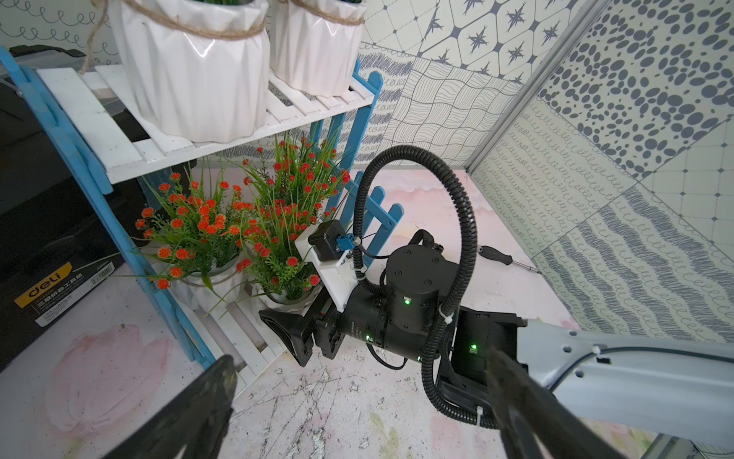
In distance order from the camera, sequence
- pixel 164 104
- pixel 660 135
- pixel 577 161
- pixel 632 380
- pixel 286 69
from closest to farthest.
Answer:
pixel 164 104 → pixel 632 380 → pixel 286 69 → pixel 660 135 → pixel 577 161

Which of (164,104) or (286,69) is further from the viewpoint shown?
(286,69)

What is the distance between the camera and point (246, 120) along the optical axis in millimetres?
187

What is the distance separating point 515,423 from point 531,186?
31.89 inches

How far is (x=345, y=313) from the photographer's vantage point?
29.1cm

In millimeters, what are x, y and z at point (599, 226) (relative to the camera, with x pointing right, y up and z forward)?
(562, -6, 608)

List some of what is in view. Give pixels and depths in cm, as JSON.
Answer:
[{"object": "rack", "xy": [100, 131], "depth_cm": 15.9}]

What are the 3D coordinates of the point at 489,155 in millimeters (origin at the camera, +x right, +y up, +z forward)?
(423, 214, 858)

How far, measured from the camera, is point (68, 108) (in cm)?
16.0

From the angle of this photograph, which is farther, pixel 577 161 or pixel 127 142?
pixel 577 161

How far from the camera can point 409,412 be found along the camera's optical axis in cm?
38.0

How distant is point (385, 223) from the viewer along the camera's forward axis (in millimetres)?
405

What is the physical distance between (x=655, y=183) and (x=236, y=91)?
76.5cm

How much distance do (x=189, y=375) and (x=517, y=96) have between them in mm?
937

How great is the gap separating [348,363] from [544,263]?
639 mm

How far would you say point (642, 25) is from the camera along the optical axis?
0.522 metres

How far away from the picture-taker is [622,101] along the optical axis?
555mm

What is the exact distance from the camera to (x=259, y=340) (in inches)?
14.01
